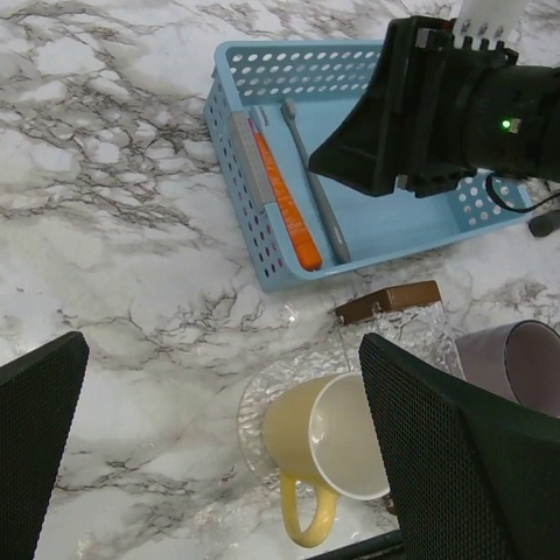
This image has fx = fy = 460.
The purple-grey mug at pixel [519, 368] lies to the gripper's right.
Measured at the fingertips, my distance to the brown block is 254 millimeters.
In this image, the yellow mug at pixel [327, 449] sits on the gripper's right.
